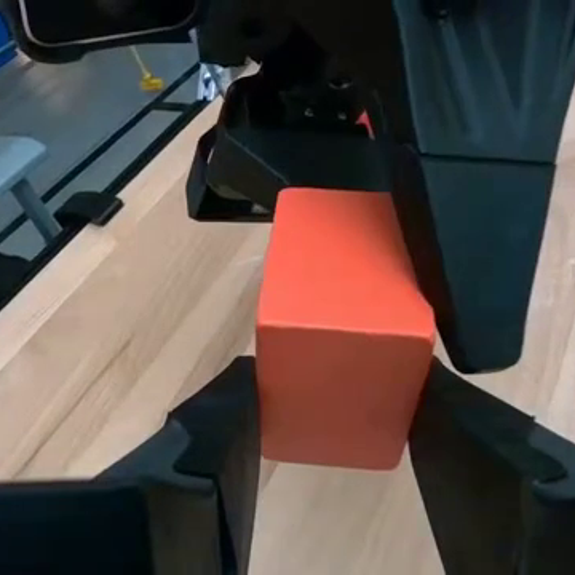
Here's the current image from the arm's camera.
Judging by the image, how wide do you think the red block at x=344, y=310 is in centimeters? Format: JSON
=> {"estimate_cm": 2.9}
From where this photo was taken, how far away is the red block at x=344, y=310 in centimeters? Format: JSON
=> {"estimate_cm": 8.6}
I'd like the real length of the red block at x=344, y=310, please. [centimeters] Format: JSON
=> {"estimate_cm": 5.6}
